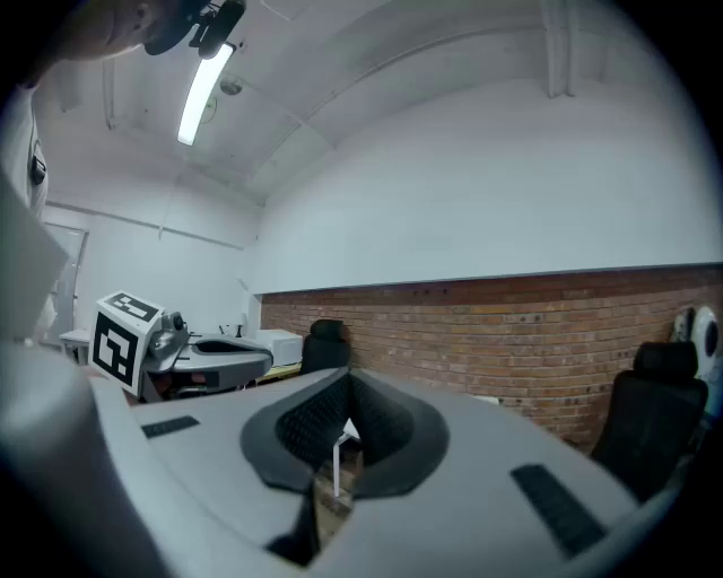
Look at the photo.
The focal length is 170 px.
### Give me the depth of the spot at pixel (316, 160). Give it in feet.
The depth is 5.6 ft.

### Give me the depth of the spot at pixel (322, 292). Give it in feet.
The depth is 5.1 ft.

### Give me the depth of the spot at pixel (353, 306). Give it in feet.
The depth is 4.4 ft.

